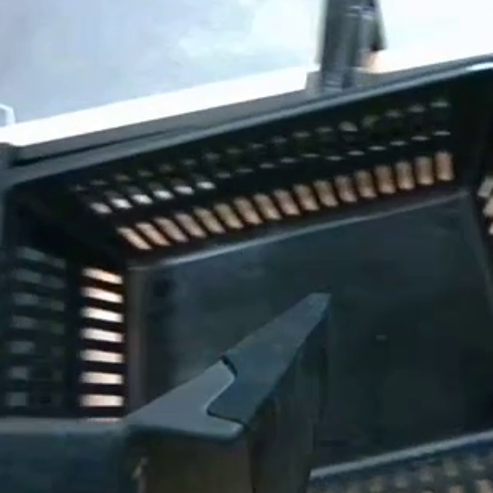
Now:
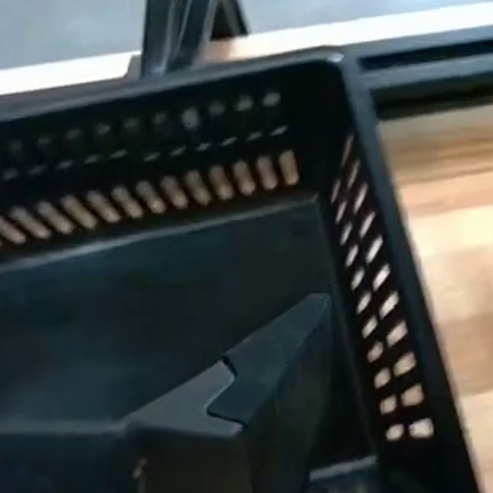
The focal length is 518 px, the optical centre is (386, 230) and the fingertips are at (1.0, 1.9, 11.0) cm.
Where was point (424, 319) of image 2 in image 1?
out of view
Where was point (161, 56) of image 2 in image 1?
[335, 71]
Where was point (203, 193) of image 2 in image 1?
[368, 189]
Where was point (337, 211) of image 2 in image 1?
[487, 204]
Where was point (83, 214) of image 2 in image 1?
[269, 209]
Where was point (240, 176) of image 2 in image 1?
[400, 173]
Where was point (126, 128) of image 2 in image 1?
[311, 136]
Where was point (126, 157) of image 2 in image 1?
[310, 159]
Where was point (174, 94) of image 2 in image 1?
[357, 105]
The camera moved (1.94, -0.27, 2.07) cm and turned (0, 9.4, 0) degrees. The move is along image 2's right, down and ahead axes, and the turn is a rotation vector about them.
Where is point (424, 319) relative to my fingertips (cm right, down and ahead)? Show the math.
Match in image 1: out of view, so can't triangulate
Depth ≈ 11.0 cm
Right of the camera = (x − centre x) × depth ÷ focal length = (424 − 386) × 11.0 ÷ 518 = 0.8 cm
Down from the camera = (y − centre y) × depth ÷ focal length = (319 − 230) × 11.0 ÷ 518 = 1.9 cm
Offset = (right, down, depth) − fingertips = (0.8, 1.9, 11.0) − (1.0, 1.9, 11.0) = (-0.2, 0.0, 0.0) cm
Would closing now pinch that exact spot? yes
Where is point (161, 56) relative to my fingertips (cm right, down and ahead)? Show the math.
Match in image 1: (335, 71)
Lens distortion: small
With the camera's turn undone = (335, 71) rotated by (0, -9.4, 0) degrees = (247, 66)
Shift in x = 247 − 161 = 86 px
Pixels from centre = 247 − 386 = -139 px
Depth = (focal length × move right − pixels from centre × move ahead) ÷ shift = (518 × 1.94 − (-139) × 2.07) ÷ 86 = (1004.92 − (-287.73)) ÷ 86 = 1292.65 ÷ 86 = 15.0 cm
Right of the camera = (x − centre x) × depth ÷ focal length = (161 − 386) × 15.0 ÷ 518 = -6.5 cm
Down from the camera = (y − centre y) × depth ÷ focal length = (56 − 230) × 15.0 ÷ 518 = -5.0 cm
Offset = (right, down, depth) − fingertips = (-6.5, -5.0, 15.0) − (1.0, 1.9, 11.0) = (-7.5, -6.9, 4.0) cm
Would closing now pinch that exact spot? no
